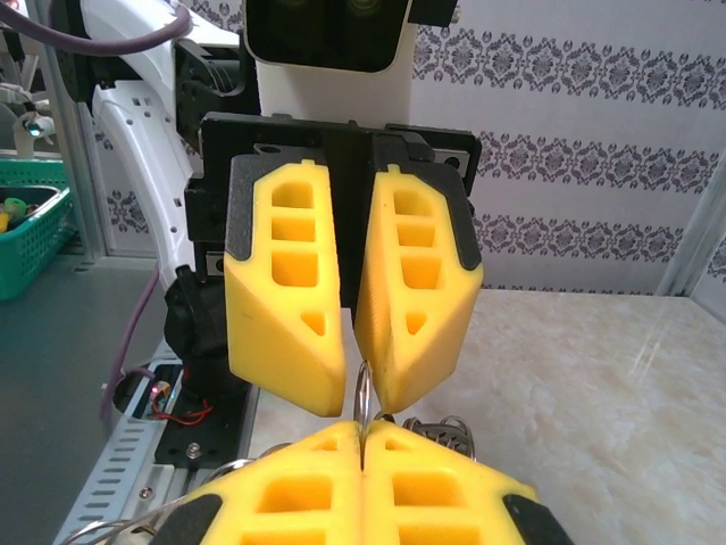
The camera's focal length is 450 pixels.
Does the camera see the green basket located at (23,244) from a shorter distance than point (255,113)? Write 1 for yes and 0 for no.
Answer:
0
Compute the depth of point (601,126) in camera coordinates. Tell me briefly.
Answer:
Approximately 0.699 m.
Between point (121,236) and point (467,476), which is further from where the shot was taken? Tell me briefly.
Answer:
Point (121,236) is further.
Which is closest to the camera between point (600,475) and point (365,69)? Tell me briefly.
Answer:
Pretty sure it's point (365,69).
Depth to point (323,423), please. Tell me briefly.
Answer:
0.454 m from the camera.
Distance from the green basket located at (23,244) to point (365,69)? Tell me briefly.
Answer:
~0.615 m
